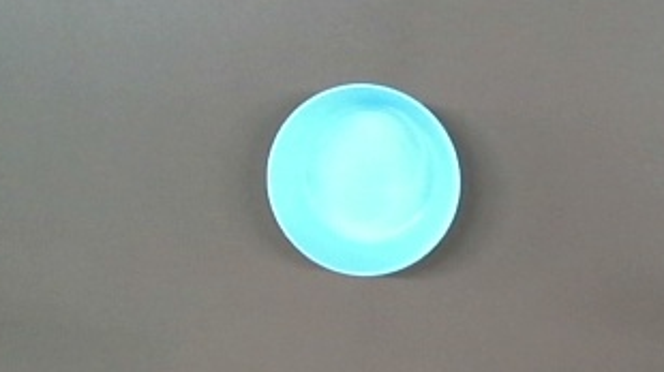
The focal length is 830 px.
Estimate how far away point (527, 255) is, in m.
0.565
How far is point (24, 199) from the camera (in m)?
0.560
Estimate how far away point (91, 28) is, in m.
0.536
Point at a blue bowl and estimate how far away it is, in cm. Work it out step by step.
Location: (365, 174)
Opposite edges: (268, 179), (459, 179)
Apparent span = 459 - 268 = 191 px
True span ≈ 12.1 cm
Distance = focal length · true span / apparent span = 830 · 12.1 / 191 = 52.6 cm
